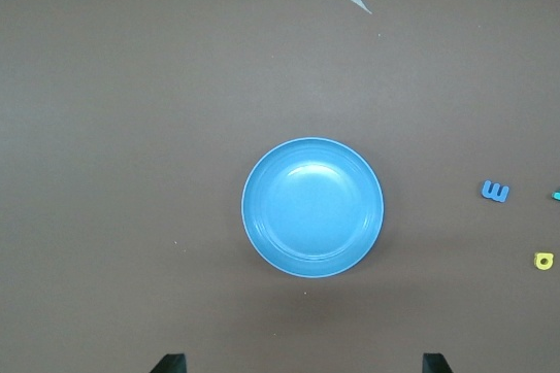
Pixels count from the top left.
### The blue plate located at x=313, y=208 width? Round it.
Roughly 0.20 meters.

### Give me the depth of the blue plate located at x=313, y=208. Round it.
I'd estimate 0.57 meters.

